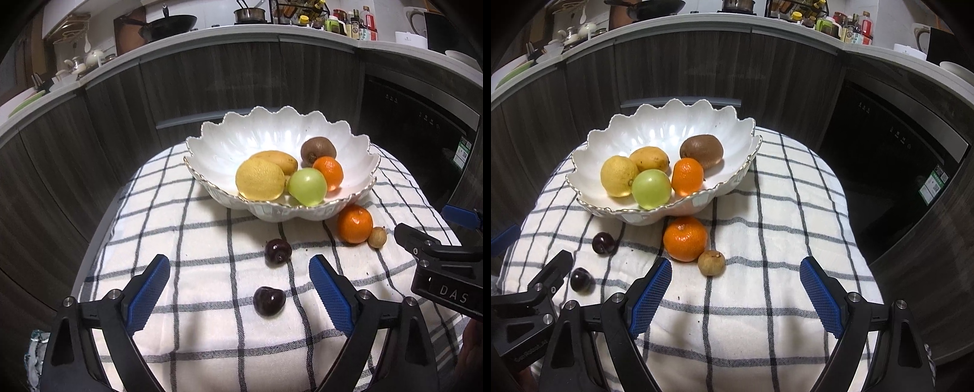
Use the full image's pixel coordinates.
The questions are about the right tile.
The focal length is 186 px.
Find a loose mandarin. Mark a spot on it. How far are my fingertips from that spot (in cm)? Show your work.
Where the fingertips would meet: at (737, 258), depth: about 12.9 cm
Loose mandarin: at (685, 238), depth: about 17.1 cm
Forward = object depth - fingertip depth = 17.1 - 12.9 = 4.2 cm
Right of the fingertips: about -4.9 cm
Down from the fingertips: about -0.7 cm
Total distance = sqrt(forward^2 + right^2 + down^2) = sqrt(4.2^2 + (-4.9)^2 + (-0.7)^2) = 6.5 cm
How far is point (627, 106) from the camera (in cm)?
68.5
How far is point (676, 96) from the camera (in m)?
0.68
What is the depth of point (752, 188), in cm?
27.0
